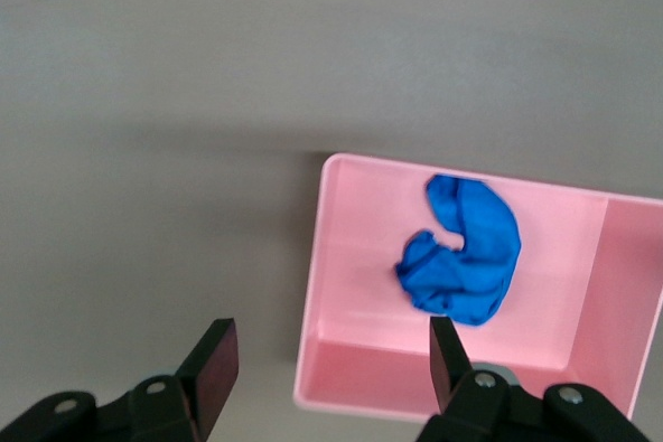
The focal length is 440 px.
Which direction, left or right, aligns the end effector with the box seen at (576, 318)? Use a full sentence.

To bring the tool in line with the box, nudge it right.

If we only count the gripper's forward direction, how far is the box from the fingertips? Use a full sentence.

Along where the gripper points, the separation between its tips and the box is 32.3 centimetres.

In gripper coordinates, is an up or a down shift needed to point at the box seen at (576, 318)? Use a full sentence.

In the gripper frame, pointing straight at the box seen at (576, 318) requires the gripper to move down.

